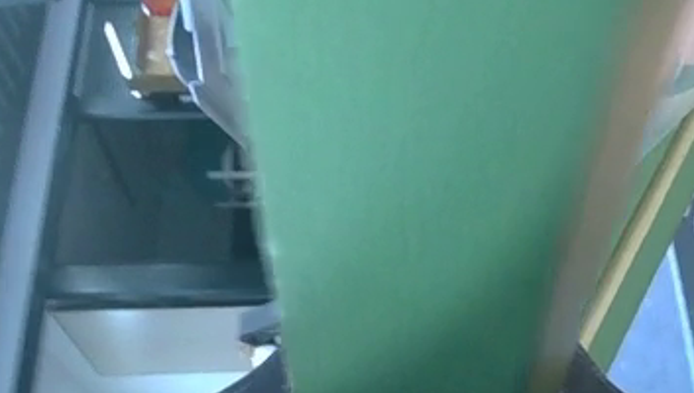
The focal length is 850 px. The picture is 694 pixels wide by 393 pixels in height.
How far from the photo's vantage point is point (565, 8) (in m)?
0.04

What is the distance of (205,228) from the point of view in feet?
15.50

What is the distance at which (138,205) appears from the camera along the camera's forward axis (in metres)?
4.80

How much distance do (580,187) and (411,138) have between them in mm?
11

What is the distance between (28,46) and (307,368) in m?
4.95

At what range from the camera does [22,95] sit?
4.70 m

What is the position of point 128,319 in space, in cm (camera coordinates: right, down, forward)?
(-106.4, 61.5, 434.5)

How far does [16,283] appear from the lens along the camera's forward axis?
4349 mm

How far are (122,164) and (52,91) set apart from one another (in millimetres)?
544

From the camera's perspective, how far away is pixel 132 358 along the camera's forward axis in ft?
14.49

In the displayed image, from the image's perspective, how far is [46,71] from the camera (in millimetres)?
4660

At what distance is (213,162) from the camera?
5.32 metres

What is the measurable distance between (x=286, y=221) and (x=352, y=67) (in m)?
0.02

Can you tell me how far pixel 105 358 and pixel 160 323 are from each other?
359mm

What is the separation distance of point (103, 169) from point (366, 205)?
16.351 ft

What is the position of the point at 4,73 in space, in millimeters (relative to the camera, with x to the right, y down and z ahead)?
(-1703, -614, 4548)

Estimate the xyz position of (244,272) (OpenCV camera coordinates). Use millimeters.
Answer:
(-495, 383, 4327)

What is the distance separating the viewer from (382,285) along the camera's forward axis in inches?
2.62
